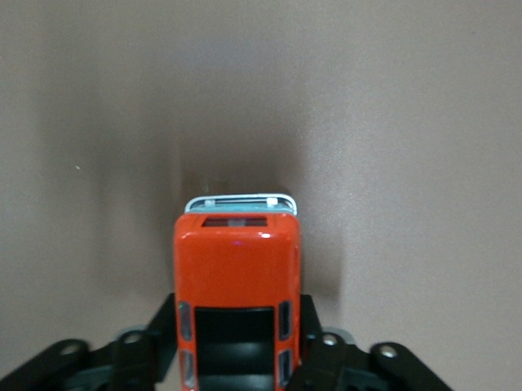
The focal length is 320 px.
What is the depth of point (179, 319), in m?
0.111
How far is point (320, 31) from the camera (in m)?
0.145
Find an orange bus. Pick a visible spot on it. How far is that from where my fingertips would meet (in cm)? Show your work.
Where the fingertips would meet: at (242, 311), depth ≈ 16.4 cm
Orange bus: at (238, 242), depth ≈ 10.6 cm
Forward = object depth − fingertip depth = 10.6 − 16.4 = -5.8 cm
Right of the fingertips ≈ 0.3 cm
Down from the fingertips ≈ -4.4 cm
Total distance = √(forward² + right² + down²) = √((-5.8)² + 0.3² + (-4.4)²) = 7.3 cm
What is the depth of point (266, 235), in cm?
10.7
